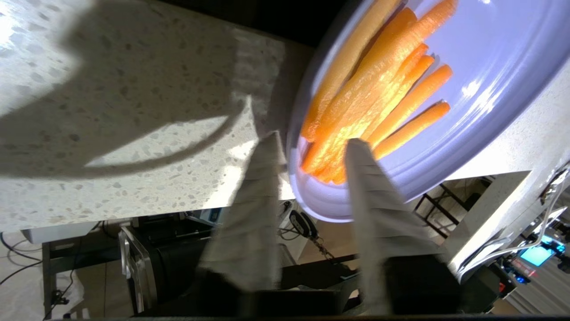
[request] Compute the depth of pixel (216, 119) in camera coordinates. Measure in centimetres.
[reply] It's roughly 14 cm from the lens.
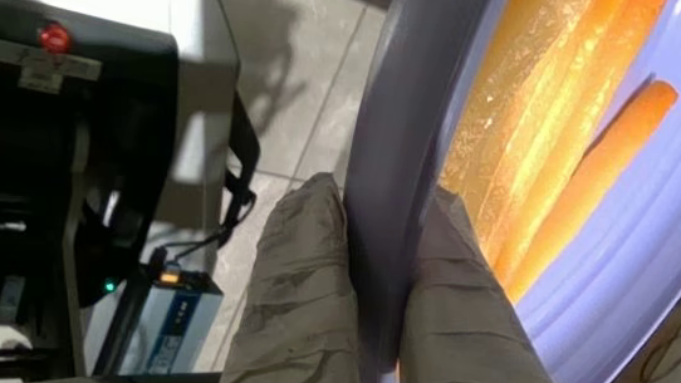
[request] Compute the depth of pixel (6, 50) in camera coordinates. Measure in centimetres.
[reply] It's roughly 76 cm from the lens.
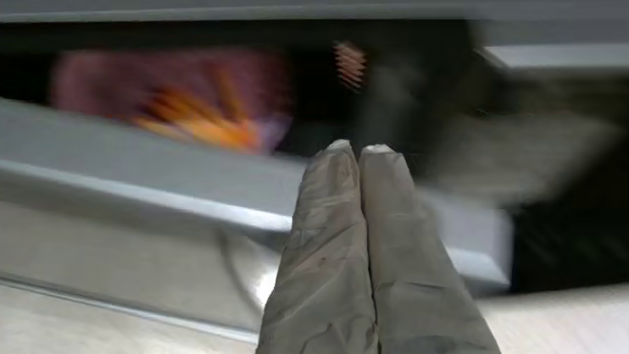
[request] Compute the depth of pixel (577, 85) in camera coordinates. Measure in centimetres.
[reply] It's roughly 27 cm from the lens.
